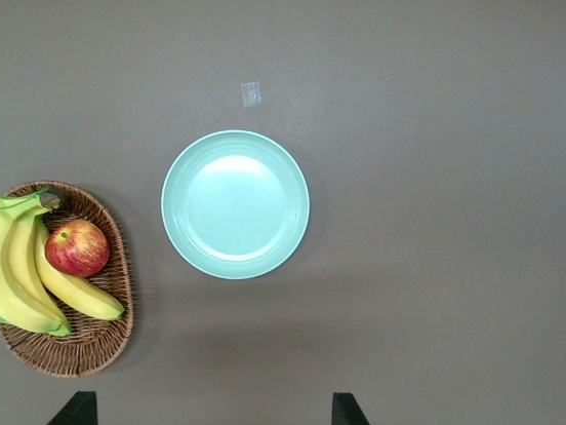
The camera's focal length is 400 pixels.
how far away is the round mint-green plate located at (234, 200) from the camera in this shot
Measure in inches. 21.7 inches.
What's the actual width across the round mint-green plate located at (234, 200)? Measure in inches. 7.8 inches.
